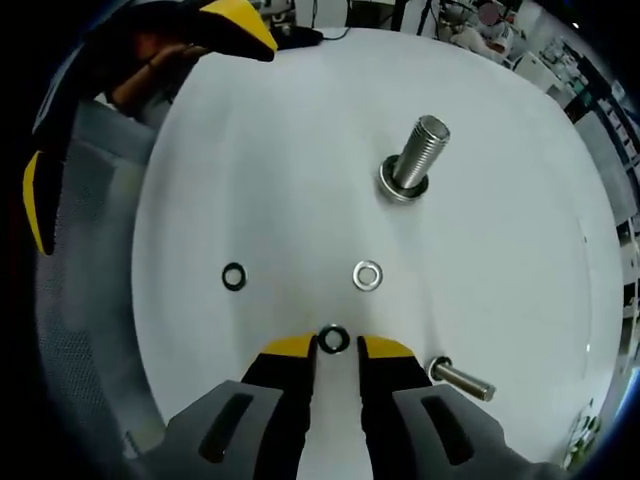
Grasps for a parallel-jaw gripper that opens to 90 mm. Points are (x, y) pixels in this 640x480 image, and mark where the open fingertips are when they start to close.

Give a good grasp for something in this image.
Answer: [[385, 144], [442, 179]]

